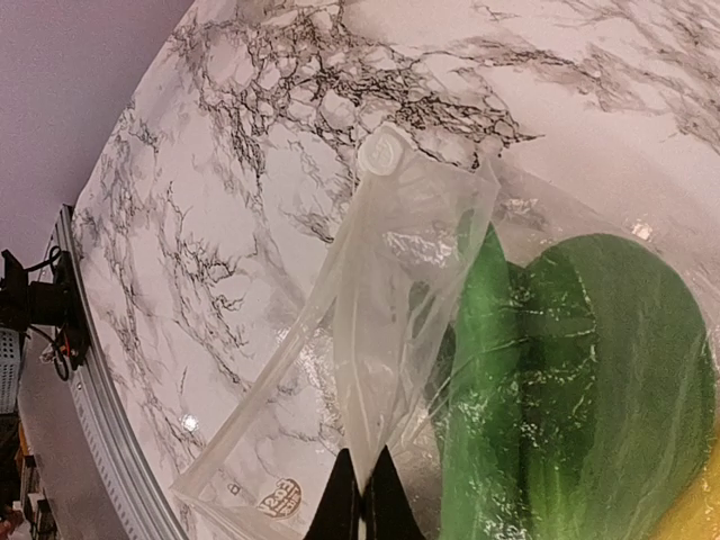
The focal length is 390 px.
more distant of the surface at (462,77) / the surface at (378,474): The surface at (462,77)
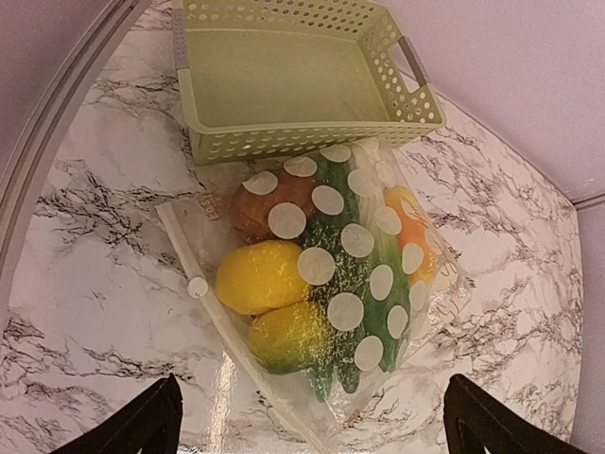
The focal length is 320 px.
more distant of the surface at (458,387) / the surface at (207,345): The surface at (207,345)
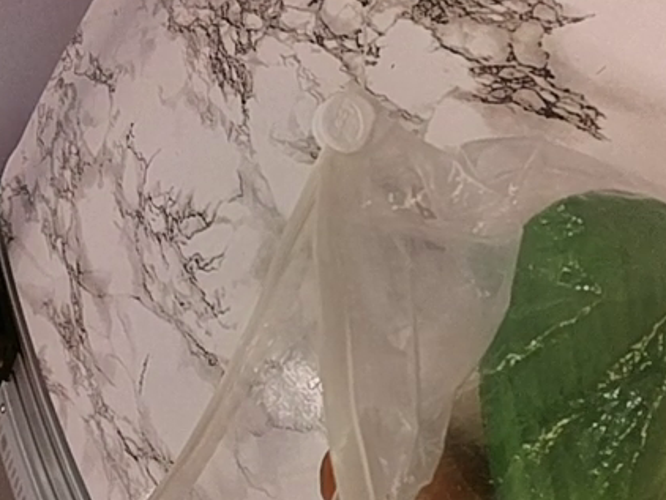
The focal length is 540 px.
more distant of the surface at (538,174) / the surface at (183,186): The surface at (183,186)
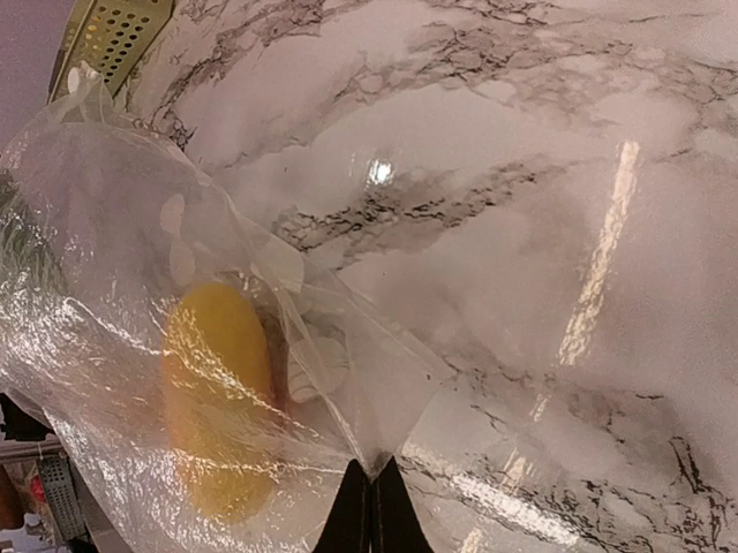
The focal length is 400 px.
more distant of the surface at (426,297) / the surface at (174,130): The surface at (174,130)
